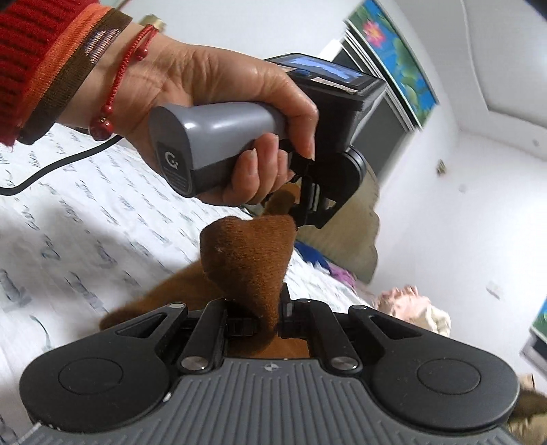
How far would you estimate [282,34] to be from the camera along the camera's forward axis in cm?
119.1

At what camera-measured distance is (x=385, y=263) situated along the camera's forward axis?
240.6 cm

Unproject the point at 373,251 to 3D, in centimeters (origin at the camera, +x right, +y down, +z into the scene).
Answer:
(95.7, 20.7, 223.1)

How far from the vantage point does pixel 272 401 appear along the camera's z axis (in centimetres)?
4.5

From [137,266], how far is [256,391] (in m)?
0.255

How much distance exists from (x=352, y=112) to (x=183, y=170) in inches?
4.56

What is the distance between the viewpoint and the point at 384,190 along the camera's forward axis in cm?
201.7

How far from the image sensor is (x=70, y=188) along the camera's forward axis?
0.265 meters

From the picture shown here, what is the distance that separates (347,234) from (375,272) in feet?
2.540

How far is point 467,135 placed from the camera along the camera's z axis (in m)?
2.154

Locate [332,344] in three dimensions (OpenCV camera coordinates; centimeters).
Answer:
(1.7, 3.2, 6.5)

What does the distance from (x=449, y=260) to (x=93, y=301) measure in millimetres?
2524

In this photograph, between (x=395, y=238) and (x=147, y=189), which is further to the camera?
(x=395, y=238)

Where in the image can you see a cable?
(51, 168)

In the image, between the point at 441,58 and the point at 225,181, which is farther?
the point at 441,58

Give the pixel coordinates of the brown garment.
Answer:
(250, 253)

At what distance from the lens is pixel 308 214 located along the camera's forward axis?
0.784 ft

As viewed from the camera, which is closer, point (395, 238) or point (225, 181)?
point (225, 181)

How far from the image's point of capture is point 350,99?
14.7cm
